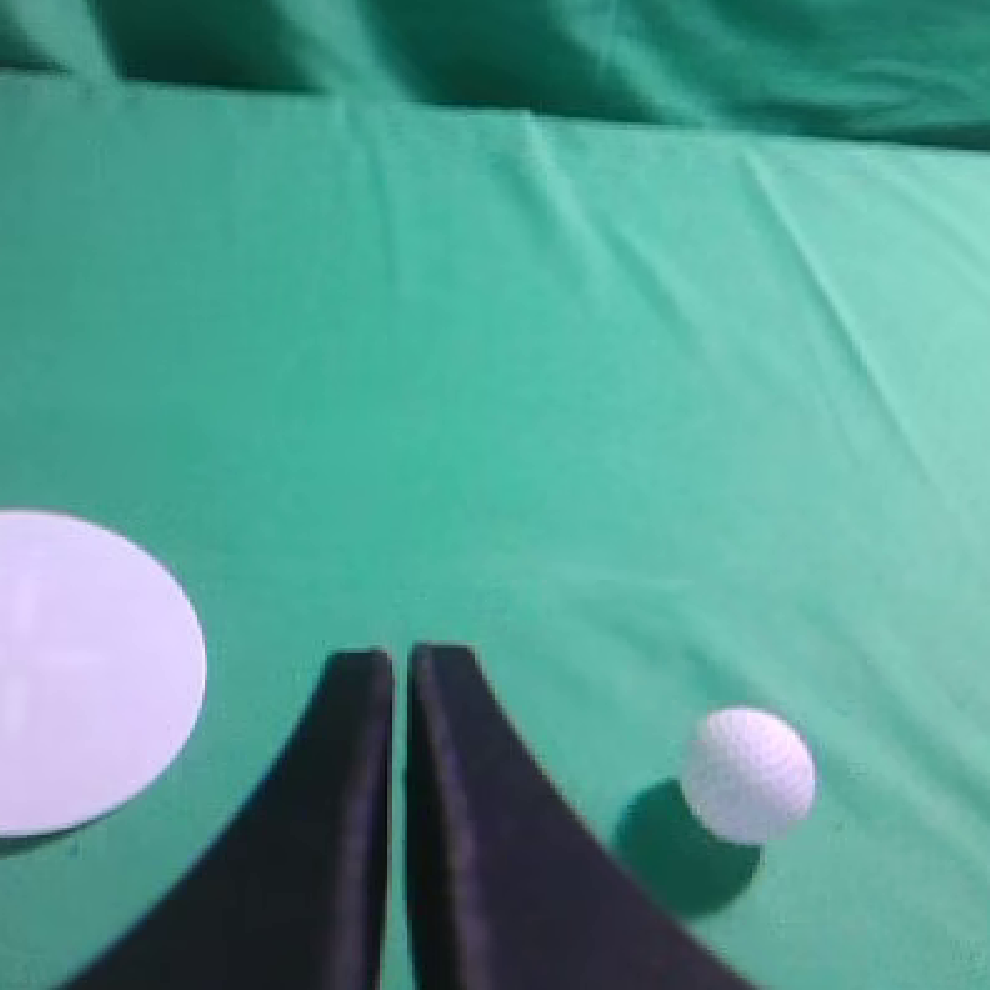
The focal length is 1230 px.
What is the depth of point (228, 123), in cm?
68.4
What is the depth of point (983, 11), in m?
0.766
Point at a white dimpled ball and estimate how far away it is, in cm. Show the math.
Location: (751, 766)
Endpoints: (729, 841), (772, 713)
Apparent span = sqrt((772 - 729)^2 + (841 - 713)^2) = 135 px
Real span: about 4.0 cm
Distance = focal length * real span / apparent span = 1230 * 4.0 / 135 = 36.4 cm
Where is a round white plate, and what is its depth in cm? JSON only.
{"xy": [6, 678], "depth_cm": 38.8}
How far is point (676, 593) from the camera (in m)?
0.464
